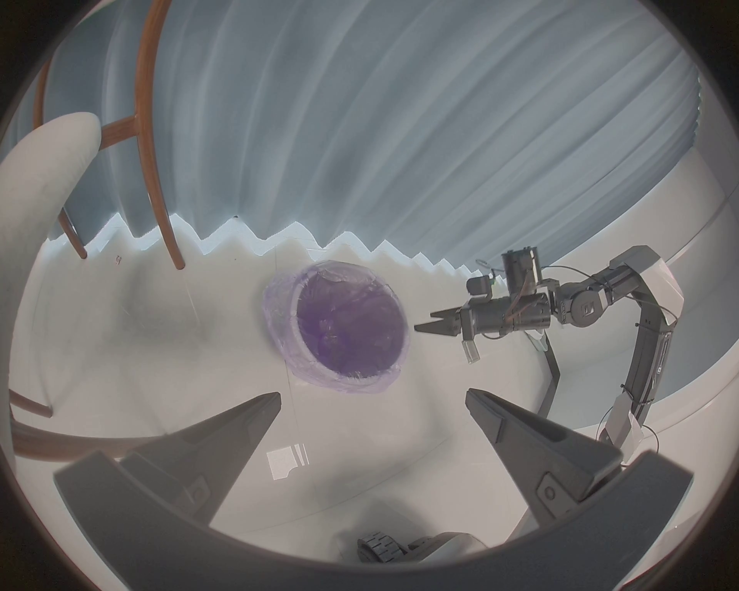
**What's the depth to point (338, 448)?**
Looks like 17.2 inches.

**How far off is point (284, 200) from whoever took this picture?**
It's 19.0 inches away.

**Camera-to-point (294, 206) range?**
It's roughly 21.1 inches from the lens.

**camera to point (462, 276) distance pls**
Close to 47.6 inches.

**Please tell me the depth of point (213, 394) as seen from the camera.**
Roughly 14.4 inches.

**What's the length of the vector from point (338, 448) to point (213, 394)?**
It comes to 13.2 inches.

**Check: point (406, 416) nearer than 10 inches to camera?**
No.

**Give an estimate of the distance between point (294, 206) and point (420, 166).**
Around 15.6 inches, point to point.

